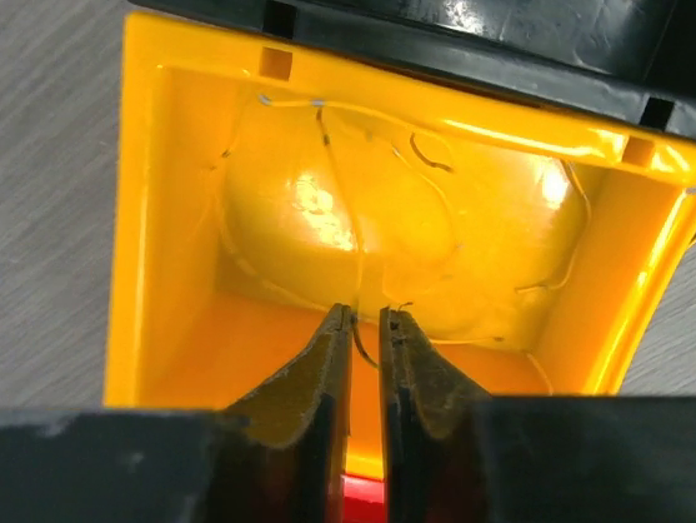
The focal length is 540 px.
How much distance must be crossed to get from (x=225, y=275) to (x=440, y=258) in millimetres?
89

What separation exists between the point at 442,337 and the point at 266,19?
0.159m

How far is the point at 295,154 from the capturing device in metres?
0.206

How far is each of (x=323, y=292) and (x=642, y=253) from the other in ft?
0.407

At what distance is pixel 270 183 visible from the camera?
212 millimetres

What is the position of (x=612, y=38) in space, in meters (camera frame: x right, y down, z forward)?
(0.094, -0.079, 0.182)

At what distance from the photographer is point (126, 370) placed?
160 millimetres

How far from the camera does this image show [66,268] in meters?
0.239

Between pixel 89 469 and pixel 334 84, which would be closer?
pixel 89 469

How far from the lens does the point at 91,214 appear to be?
0.227 m

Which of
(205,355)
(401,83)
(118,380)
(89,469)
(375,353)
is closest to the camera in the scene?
(89,469)

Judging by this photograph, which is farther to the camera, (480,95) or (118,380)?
(118,380)

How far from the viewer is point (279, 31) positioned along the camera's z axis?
0.120m

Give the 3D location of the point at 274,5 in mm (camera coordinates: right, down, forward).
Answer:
(-16, -56, 117)

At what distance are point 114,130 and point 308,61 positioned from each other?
12.0cm

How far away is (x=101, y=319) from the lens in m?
0.249

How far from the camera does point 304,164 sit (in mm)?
208

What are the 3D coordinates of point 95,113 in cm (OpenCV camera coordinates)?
(-9.5, -5.6, 20.9)

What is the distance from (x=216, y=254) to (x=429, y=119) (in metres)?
0.121

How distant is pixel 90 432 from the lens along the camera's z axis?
3.4 cm

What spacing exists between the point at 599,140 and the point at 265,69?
80 millimetres

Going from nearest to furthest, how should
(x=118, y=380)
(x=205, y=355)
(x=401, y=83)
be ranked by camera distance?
(x=401, y=83), (x=118, y=380), (x=205, y=355)

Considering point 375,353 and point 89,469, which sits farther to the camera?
point 375,353
